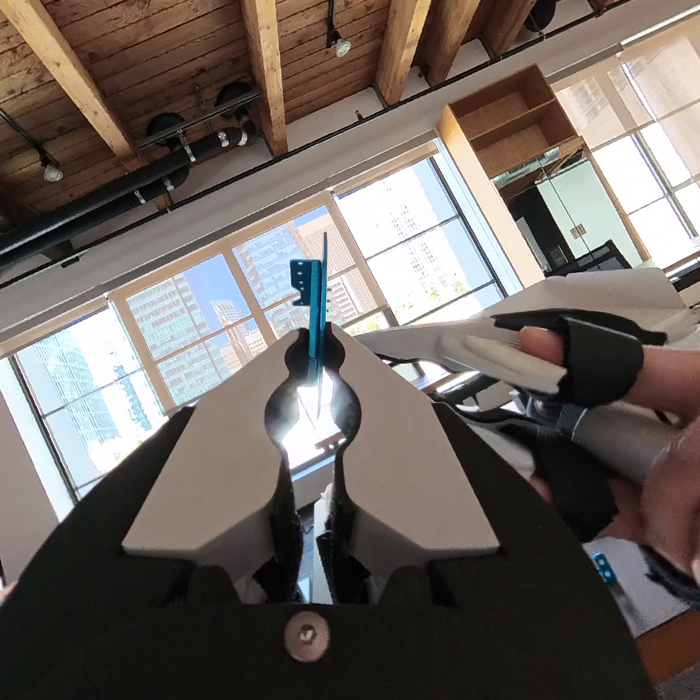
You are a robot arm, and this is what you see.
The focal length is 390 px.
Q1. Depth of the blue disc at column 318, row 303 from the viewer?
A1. 0.13 meters

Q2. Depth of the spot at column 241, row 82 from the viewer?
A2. 3.11 meters

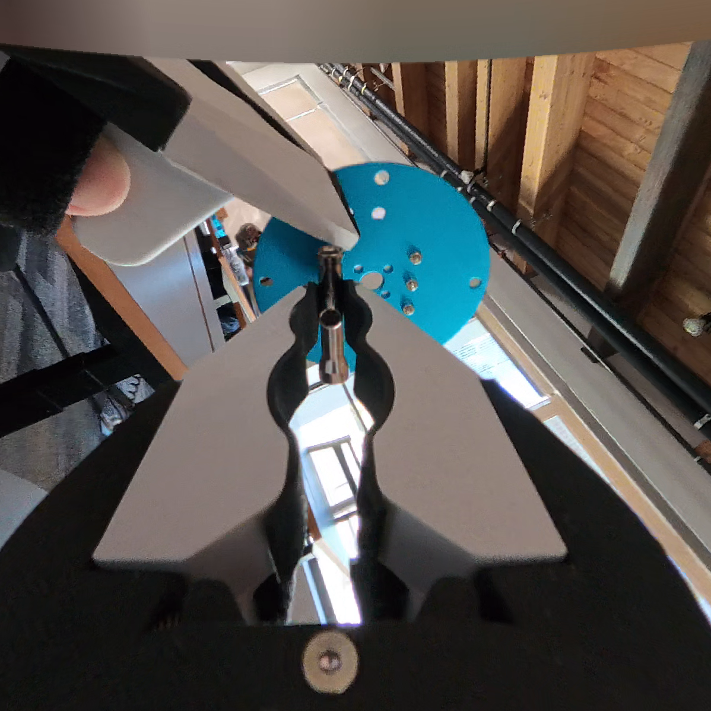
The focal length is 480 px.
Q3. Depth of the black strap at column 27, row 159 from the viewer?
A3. 0.10 meters

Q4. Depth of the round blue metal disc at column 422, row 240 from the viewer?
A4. 0.15 meters

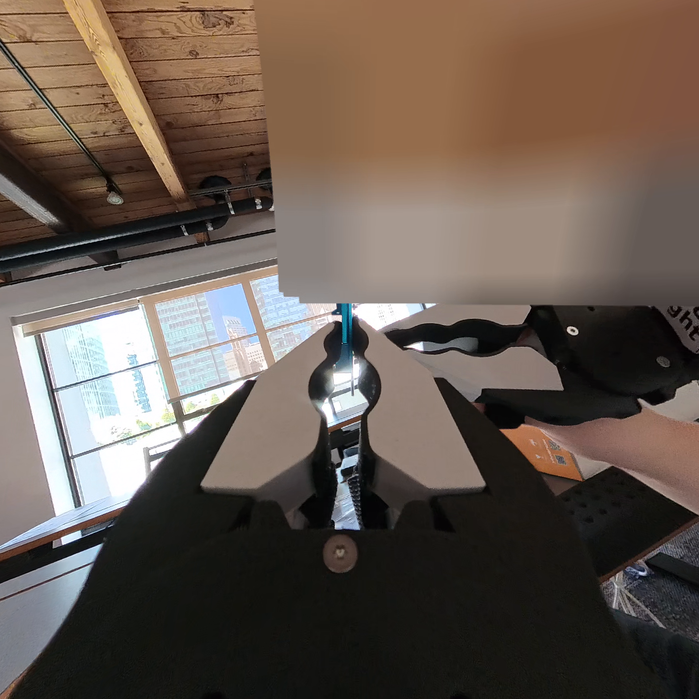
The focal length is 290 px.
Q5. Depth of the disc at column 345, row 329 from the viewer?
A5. 0.13 meters

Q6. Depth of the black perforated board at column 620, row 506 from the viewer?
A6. 0.34 meters

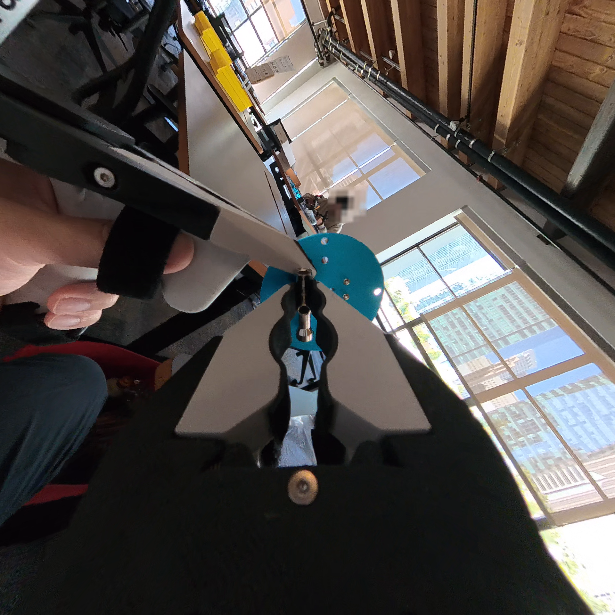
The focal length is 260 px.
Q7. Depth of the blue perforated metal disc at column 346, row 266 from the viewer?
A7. 0.16 meters

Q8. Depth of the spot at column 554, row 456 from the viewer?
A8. 2.71 meters

